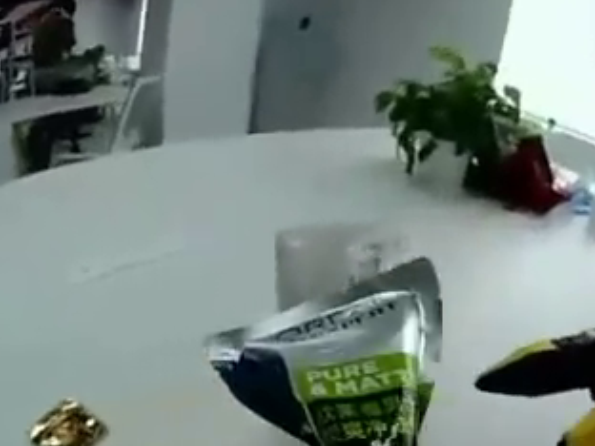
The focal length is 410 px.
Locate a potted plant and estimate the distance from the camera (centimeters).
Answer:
(458,115), 87.5 centimeters

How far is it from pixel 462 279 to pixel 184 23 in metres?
2.660

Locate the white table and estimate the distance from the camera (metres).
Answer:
(42, 286), 0.485 metres

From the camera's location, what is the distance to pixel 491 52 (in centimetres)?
217.8

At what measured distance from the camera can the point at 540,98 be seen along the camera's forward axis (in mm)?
2022

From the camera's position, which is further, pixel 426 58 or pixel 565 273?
pixel 426 58

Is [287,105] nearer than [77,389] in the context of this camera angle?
No

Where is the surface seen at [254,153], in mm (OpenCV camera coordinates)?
(-121, -191, 1100)

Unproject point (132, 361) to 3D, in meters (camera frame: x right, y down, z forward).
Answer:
(-0.178, 0.135, 0.381)

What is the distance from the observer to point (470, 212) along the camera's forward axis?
0.847 meters

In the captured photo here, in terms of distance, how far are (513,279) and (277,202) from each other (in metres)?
0.452

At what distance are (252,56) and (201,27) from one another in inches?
19.58

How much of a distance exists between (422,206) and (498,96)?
1.218 ft

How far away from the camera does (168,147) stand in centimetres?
111.9

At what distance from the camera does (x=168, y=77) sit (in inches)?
103.10

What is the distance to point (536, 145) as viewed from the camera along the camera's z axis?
2.983 feet

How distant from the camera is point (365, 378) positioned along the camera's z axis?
0.118 metres

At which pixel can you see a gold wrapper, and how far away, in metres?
[67, 433], 0.287 metres

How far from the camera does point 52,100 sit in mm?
2382

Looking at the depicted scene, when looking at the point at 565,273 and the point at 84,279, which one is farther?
the point at 565,273
